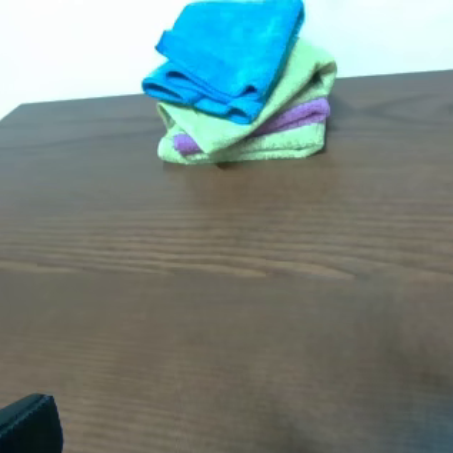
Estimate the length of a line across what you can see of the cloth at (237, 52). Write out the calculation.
Actual size ≈ 10.7 cm
Opposite edges: (173, 28), (280, 69)
Apparent size = √((280 − 173)² + (69 − 28)²) = 115 px
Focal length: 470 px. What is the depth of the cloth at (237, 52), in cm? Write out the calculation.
Depth = focal length × actual size / apparent size = 470 × 10.7 / 115 = 43.7 cm
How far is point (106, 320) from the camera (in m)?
0.328
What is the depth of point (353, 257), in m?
0.336
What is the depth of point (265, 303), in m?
0.316
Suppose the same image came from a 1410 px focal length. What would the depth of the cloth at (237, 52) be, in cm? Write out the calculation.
Depth = focal length × actual size / apparent size = 1410 × 10.7 / 115 = 131.2 cm
